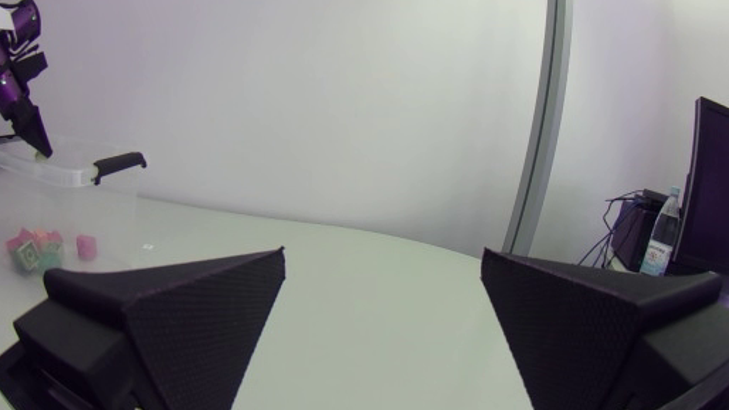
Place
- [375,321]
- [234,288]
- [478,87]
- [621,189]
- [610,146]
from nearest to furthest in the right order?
[234,288] → [375,321] → [478,87] → [610,146] → [621,189]

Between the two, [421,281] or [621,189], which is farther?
[621,189]

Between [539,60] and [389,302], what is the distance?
34.31 inches

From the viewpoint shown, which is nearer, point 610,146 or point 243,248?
point 243,248

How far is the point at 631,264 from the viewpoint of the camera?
71.7cm

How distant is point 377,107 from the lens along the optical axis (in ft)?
2.579

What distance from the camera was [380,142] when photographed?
0.813 metres

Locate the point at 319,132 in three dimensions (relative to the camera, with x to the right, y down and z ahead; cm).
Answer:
(-11.1, -17.6, 77.3)

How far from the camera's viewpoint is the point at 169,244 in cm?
51.5

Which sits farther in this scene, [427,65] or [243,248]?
[427,65]

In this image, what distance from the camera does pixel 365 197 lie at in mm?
844

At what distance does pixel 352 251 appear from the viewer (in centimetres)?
68.0

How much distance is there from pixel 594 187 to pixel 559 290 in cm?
133.6

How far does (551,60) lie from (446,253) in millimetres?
533

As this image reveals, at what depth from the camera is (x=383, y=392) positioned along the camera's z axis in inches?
12.06

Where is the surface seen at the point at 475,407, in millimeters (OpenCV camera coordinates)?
(115, 225, 287)

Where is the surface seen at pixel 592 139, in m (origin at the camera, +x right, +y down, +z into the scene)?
(0.867, -0.233, 0.992)

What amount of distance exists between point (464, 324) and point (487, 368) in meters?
0.108

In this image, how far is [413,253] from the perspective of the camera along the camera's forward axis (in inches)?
28.73

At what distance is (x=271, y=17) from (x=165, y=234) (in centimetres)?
55.1

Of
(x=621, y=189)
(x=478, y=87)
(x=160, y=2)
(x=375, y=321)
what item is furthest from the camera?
(x=621, y=189)

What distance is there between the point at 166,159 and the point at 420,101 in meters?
0.677

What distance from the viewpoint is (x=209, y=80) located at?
26.62 inches
